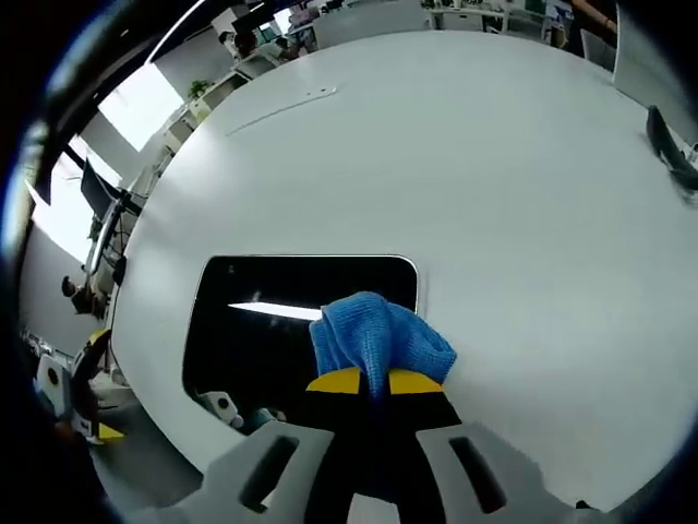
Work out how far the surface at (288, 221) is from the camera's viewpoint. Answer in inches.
Approximately 8.2 in.

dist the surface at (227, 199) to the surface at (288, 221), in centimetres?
My estimate is 14.0 cm.

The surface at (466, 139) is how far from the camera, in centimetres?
Depth: 18.9 cm.

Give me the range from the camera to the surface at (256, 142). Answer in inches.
It's about 12.6 in away.

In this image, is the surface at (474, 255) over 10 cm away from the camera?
yes

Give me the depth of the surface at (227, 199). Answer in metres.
I'd say 0.269 m.

